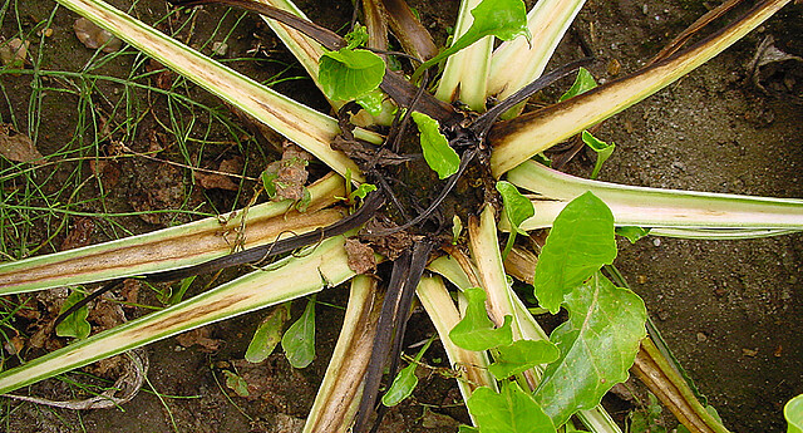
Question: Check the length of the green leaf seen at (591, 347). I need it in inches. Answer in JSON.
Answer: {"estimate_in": 3.2}

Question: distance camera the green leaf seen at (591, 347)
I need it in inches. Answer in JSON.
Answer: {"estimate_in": 19.9}

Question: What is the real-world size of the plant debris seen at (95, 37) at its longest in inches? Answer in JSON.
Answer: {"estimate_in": 1.5}

